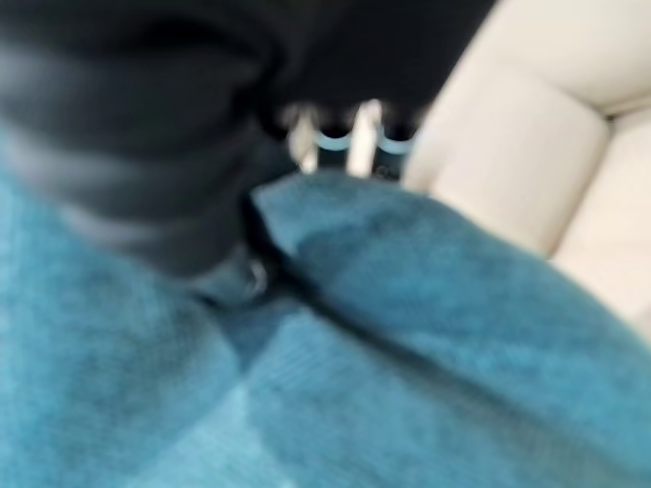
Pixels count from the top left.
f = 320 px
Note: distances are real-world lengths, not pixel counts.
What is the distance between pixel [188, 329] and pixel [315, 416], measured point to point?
Approx. 0.035 m
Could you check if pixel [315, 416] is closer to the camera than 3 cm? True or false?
False
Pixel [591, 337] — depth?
Approx. 0.073 m
